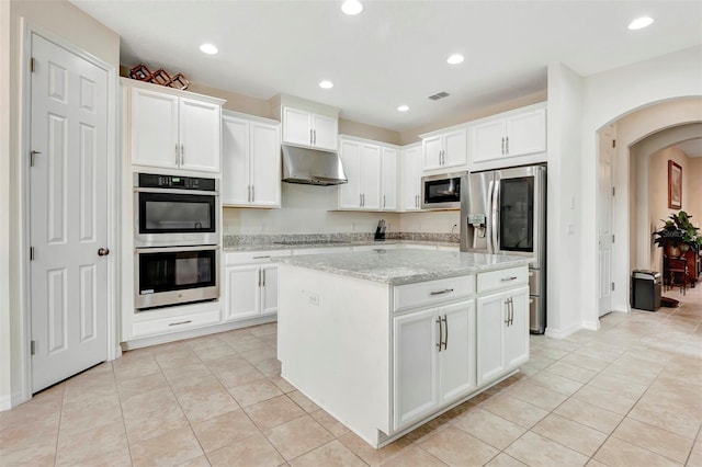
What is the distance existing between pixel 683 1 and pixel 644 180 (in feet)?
10.6

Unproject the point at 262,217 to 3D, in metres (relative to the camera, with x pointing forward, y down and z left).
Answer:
(4.54, -0.21, 1.16)

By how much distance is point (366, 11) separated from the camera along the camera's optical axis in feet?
8.61

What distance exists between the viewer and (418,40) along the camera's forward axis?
9.93 feet

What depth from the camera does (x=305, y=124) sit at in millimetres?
4523

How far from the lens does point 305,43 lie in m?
3.10

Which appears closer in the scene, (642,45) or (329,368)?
(329,368)

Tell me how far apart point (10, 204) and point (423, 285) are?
8.47ft

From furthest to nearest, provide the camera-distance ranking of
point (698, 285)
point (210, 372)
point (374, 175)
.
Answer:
point (698, 285)
point (374, 175)
point (210, 372)

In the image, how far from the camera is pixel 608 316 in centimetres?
435

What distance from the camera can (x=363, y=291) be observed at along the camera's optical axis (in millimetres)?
1828

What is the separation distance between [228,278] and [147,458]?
82.8 inches

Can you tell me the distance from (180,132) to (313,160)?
1.63 metres

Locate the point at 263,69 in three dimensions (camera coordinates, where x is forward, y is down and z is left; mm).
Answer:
(3639, -1723, 916)

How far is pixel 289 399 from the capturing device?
2.27 meters

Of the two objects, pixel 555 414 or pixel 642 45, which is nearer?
pixel 555 414

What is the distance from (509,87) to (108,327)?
15.7 feet

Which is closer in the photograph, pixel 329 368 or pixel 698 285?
pixel 329 368

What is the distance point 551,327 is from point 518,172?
1644mm

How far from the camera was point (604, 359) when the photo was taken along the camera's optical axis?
9.70 feet

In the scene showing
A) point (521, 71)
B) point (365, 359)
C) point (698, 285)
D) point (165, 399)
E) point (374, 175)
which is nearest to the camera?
point (365, 359)

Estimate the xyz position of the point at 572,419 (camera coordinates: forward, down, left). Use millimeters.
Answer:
(2029, 1090, -1295)

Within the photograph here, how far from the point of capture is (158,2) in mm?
2539
